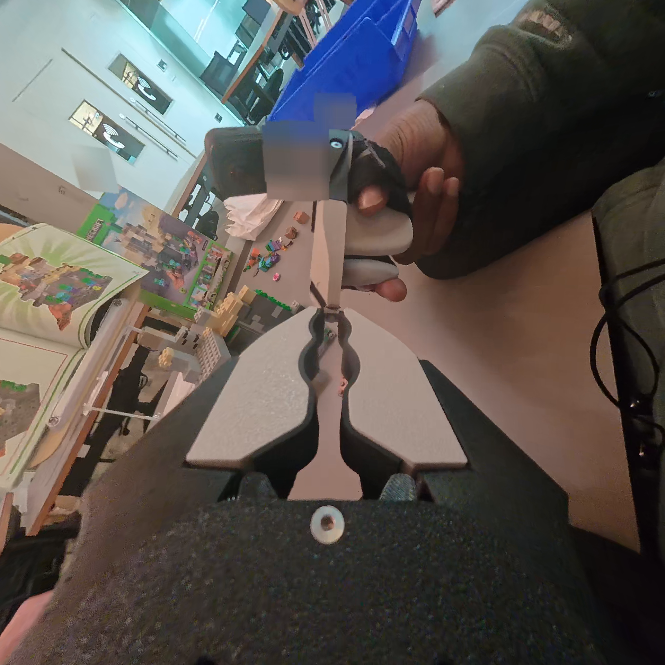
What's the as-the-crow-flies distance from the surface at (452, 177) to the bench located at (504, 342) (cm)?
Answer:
approximately 12.1 centimeters
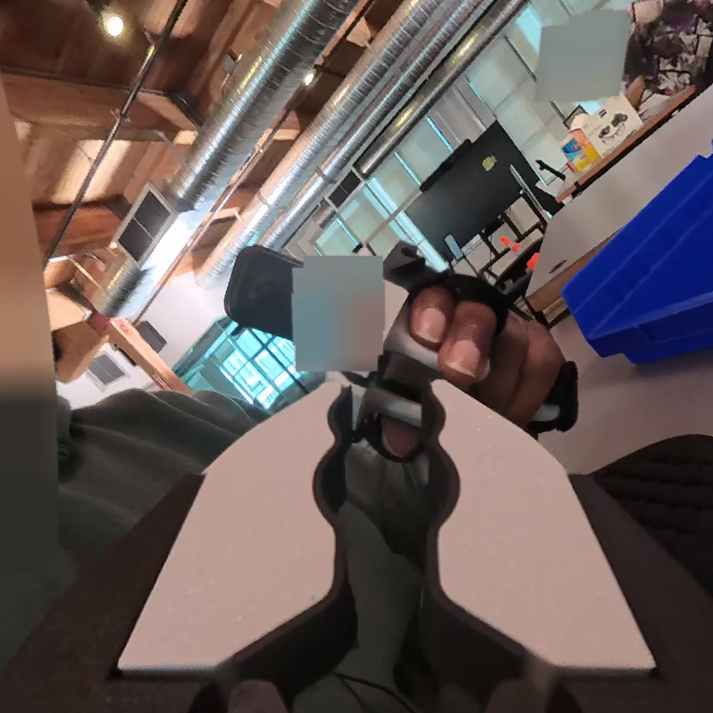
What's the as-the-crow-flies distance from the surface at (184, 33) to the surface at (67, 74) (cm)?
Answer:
approximately 90.5 centimeters
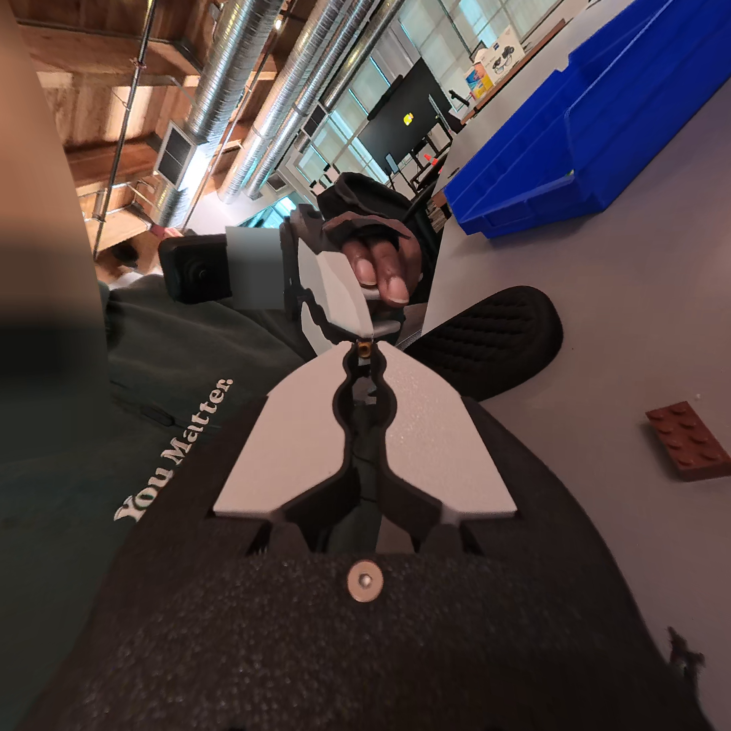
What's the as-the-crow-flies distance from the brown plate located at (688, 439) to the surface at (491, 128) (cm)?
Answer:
approximately 103.0 centimeters
